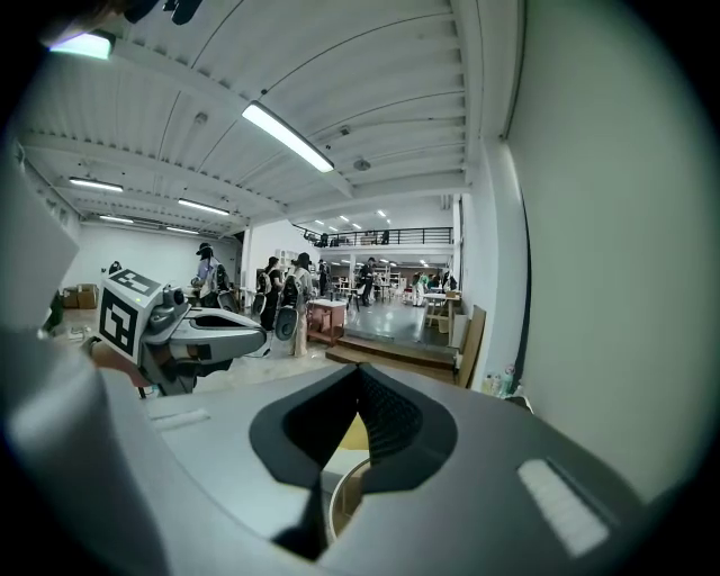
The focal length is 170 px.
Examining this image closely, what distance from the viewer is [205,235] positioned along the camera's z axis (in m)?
4.176

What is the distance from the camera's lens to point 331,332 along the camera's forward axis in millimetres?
2805

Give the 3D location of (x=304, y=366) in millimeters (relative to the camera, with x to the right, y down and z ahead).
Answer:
(-771, 1156, 2132)

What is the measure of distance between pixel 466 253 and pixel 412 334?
5.963 ft

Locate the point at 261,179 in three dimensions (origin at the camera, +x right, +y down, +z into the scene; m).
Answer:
(-1.733, -1.792, 2.475)

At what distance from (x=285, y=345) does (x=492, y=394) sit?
287.0 cm

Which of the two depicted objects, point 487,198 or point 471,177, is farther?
point 471,177

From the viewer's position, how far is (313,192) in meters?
3.086

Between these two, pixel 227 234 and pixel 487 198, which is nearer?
pixel 487 198

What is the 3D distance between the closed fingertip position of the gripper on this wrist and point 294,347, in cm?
273.6

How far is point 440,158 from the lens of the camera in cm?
183.4

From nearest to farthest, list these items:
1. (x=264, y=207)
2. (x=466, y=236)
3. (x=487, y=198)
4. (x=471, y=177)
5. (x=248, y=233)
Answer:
1. (x=487, y=198)
2. (x=471, y=177)
3. (x=466, y=236)
4. (x=264, y=207)
5. (x=248, y=233)

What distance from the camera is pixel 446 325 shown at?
290.2 cm

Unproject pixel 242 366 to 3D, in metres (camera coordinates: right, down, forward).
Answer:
(-1.553, 1.110, 1.844)

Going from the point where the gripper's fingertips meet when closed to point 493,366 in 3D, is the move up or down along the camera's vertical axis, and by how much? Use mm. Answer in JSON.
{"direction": "down", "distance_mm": 606}

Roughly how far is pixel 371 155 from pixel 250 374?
124.94 inches

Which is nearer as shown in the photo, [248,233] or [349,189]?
[349,189]

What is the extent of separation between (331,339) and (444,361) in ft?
5.882

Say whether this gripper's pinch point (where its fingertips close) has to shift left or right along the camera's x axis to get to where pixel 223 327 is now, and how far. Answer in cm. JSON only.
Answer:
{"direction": "left", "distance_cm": 14.6}

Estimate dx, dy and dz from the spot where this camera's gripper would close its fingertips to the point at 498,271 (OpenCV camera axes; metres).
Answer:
(1.054, -0.130, 0.978)

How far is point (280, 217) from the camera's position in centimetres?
380.6

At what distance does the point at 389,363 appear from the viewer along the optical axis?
2.137m

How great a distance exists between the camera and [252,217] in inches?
169.06

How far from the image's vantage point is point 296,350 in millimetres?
2415

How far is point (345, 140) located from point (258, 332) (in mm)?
2293

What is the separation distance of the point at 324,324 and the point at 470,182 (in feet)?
10.125

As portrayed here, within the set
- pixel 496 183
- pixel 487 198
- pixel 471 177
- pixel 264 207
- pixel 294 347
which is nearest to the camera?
pixel 496 183
